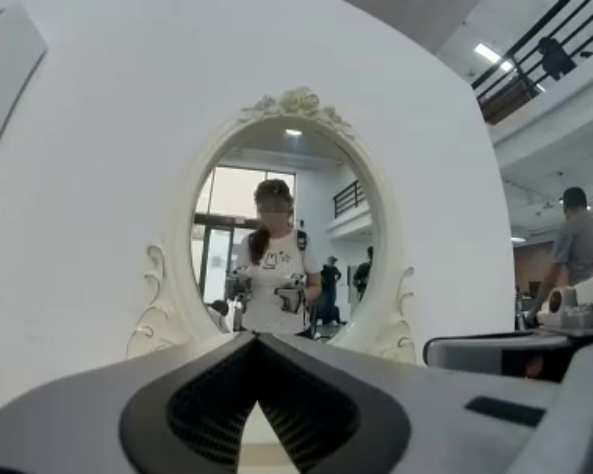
**Give me the depth of the surface at (255, 121).
(A) 0.880 m (B) 0.526 m**
B

**Give me the depth of the surface at (399, 16).
(A) 1.589 m (B) 3.145 m (C) 0.803 m (D) 6.224 m**
B

**Give me the depth of the surface at (218, 280).
(A) 0.961 m (B) 0.492 m (C) 0.129 m (D) 0.252 m**
B

**Give me the depth of the surface at (177, 132).
(A) 0.138 m (B) 0.212 m (C) 0.498 m (D) 0.325 m**
C

**Give me the depth of the surface at (138, 341).
(A) 0.398 m (B) 0.246 m (C) 0.153 m**
A

